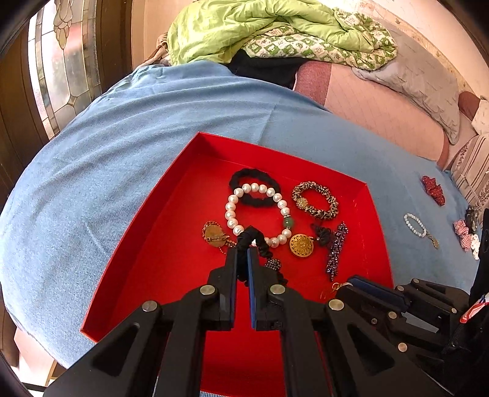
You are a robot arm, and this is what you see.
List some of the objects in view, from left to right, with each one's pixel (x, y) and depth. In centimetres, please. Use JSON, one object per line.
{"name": "red tray", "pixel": [163, 255], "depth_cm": 14.7}
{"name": "white pearl bracelet", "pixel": [233, 223], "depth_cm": 17.1}
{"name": "gold button hair tie", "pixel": [301, 203], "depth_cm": 20.4}
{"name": "dark purple beaded hair clip", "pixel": [336, 247], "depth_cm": 17.1}

